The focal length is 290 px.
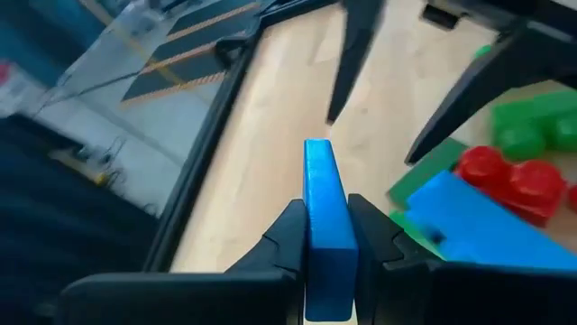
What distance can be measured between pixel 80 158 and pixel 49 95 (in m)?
2.105

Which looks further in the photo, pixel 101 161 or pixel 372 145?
pixel 101 161

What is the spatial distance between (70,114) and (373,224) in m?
4.501

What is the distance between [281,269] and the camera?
0.197ft

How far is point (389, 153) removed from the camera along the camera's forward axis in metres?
0.282

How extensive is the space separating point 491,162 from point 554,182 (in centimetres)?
3.5

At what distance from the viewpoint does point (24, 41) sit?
3.659 meters

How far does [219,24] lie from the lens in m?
3.097

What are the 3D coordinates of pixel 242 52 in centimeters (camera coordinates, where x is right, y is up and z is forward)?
(-8.4, 19.4, 50.0)

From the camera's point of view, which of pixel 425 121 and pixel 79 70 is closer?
pixel 425 121

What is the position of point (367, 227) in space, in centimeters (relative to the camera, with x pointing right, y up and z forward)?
(2.1, -1.7, 7.8)

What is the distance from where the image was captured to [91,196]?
1.284 metres

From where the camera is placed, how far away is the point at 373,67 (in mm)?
361

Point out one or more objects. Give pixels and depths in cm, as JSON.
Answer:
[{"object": "thin blue bar", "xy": [323, 202], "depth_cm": 9.8}]

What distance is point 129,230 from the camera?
1.402 m

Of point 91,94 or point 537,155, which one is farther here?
point 91,94

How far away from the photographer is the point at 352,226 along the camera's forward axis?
0.279ft

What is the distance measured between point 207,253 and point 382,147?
211 millimetres
